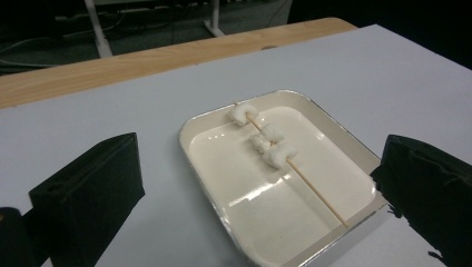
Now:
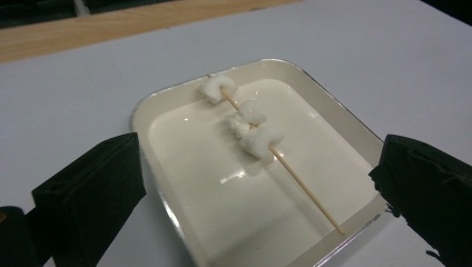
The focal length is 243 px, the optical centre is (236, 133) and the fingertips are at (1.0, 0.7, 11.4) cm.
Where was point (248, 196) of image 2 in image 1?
[271, 198]
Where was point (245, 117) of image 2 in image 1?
[267, 136]
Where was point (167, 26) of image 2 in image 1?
[196, 62]
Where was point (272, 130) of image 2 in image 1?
[288, 146]
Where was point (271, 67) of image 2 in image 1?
[284, 97]
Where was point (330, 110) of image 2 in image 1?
[333, 132]
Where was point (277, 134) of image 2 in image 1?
[293, 149]
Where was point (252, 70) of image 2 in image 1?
[269, 99]
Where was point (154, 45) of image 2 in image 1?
[187, 78]
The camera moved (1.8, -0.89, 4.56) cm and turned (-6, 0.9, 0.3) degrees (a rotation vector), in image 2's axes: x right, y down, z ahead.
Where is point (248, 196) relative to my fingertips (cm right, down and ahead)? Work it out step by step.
In image 1: (271, 198)
Lens distortion: small
Without the rotation = (271, 198) rotated by (6, -0.9, -0.3) degrees = (267, 171)
Parallax in y = 171 − 196 = -25 px
Pixels from centre = 171 − 133 = 38 px
Depth = (focal length × move down − pixels from centre × move ahead) ÷ parallax = (243 × (-0.89) − 38 × 4.56) ÷ (-25) = (-216.27 − 173.28) ÷ (-25) = -389.55 ÷ (-25) = 15.6 cm
Right of the camera = (x − centre x) × depth ÷ focal length = (248 − 236) × 15.6 ÷ 243 = 0.8 cm
Down from the camera = (y − centre y) × depth ÷ focal length = (196 − 133) × 15.6 ÷ 243 = 4.0 cm
From the fingertips = (right, down, depth) − fingertips = (0.8, 4.0, 15.6) − (1.0, 0.7, 11.4) = (-0.2, 3.3, 4.2) cm
Would the fingertips close on that exact spot? no
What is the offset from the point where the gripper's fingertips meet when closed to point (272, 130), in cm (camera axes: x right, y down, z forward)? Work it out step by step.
In image 1: (288, 146)
Lens distortion: small
Without the rotation = (288, 146) rotated by (6, -0.9, -0.3) degrees = (284, 120)
Parallax in x = 284 − 272 = 12 px
Pixels from centre = 284 − 236 = 48 px
Depth = (focal length × move right − pixels from centre × move ahead) ÷ parallax = (243 × 1.8 − 48 × 4.56) ÷ 12 = (437.4 − 218.88) ÷ 12 = 218.52 ÷ 12 = 18.2 cm
Right of the camera = (x − centre x) × depth ÷ focal length = (272 − 236) × 18.2 ÷ 243 = 2.7 cm
Down from the camera = (y − centre y) × depth ÷ focal length = (130 − 133) × 18.2 ÷ 243 = -0.2 cm
From the fingertips = (right, down, depth) − fingertips = (2.7, -0.2, 18.2) − (1.0, 0.7, 11.4) = (1.7, -0.9, 6.8) cm
Would the fingertips close on that exact spot? no
